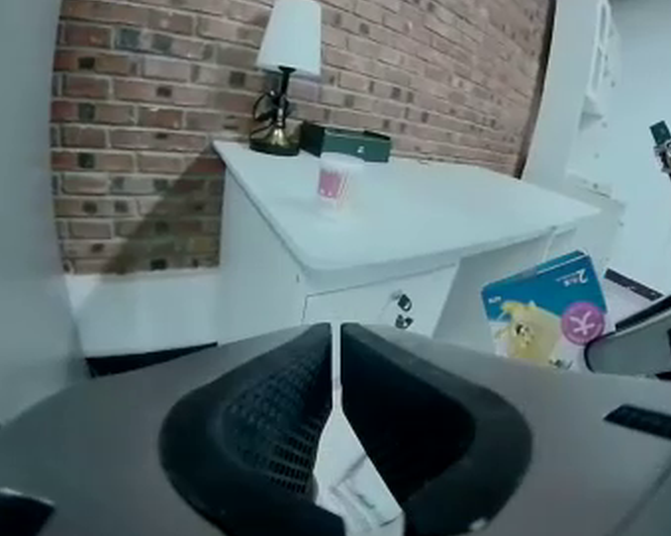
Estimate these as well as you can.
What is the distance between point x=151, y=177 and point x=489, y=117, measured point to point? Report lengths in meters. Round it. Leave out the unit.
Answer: 1.61
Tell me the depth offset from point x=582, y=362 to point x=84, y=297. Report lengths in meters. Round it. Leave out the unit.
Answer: 0.57
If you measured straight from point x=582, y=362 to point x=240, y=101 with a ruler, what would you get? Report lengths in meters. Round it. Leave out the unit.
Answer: 0.88
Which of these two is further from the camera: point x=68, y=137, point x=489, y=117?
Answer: point x=489, y=117
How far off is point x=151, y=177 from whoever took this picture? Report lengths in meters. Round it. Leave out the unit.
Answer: 0.71
